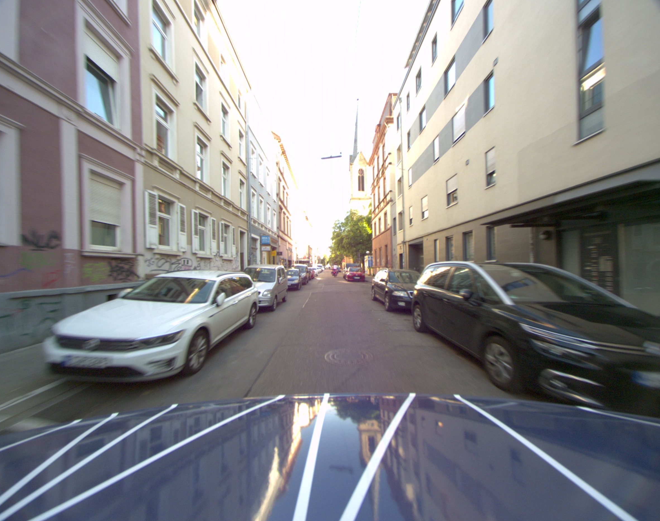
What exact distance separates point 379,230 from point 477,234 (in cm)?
2011

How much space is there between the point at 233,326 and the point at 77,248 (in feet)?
13.5

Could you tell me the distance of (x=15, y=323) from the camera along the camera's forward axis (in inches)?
175

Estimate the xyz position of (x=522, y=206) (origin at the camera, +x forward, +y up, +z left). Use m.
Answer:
(8.18, 1.71, -6.10)

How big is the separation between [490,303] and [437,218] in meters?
11.9

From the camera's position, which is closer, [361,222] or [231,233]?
[231,233]

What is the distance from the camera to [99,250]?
21.3 ft

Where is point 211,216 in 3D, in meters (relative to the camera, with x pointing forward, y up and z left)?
(12.36, 2.12, 5.79)

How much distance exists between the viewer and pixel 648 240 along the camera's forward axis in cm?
510

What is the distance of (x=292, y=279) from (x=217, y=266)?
529 cm

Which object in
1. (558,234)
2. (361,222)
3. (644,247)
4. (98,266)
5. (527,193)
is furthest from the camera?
(361,222)

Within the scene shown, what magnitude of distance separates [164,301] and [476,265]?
10.9m

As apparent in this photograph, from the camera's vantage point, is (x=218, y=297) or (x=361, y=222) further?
(x=361, y=222)

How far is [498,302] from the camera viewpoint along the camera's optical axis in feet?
11.0

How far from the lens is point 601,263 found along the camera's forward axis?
5929 millimetres

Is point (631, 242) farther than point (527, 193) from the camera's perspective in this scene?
No

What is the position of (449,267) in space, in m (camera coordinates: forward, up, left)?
(13.00, -0.36, -6.06)

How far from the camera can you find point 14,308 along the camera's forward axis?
14.6 ft

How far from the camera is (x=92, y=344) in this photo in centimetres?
306

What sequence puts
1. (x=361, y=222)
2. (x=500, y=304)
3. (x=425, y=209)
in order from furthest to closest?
(x=361, y=222), (x=425, y=209), (x=500, y=304)

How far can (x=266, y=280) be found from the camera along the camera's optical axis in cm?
963

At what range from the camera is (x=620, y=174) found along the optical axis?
5442 mm

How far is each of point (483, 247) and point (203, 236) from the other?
479 inches
